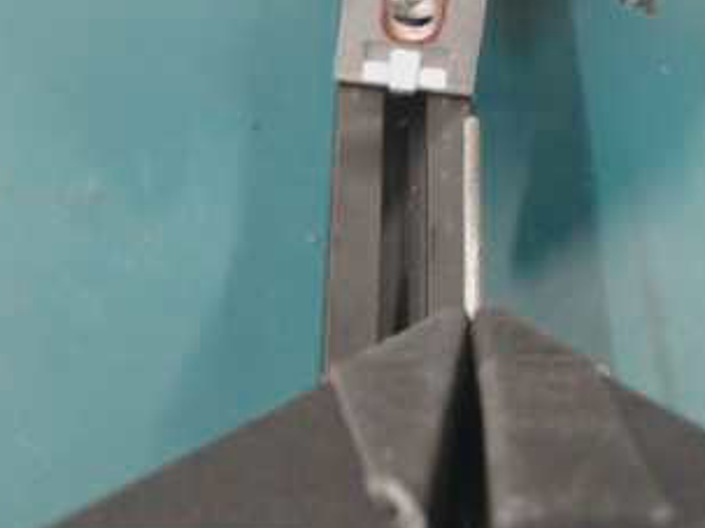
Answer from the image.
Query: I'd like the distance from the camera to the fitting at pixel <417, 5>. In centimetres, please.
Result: 20.9 cm
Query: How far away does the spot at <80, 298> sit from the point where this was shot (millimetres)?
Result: 236 mm
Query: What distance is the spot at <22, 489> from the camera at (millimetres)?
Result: 212 mm
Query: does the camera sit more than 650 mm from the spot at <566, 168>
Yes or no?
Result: no
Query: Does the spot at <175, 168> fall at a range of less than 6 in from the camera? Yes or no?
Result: no
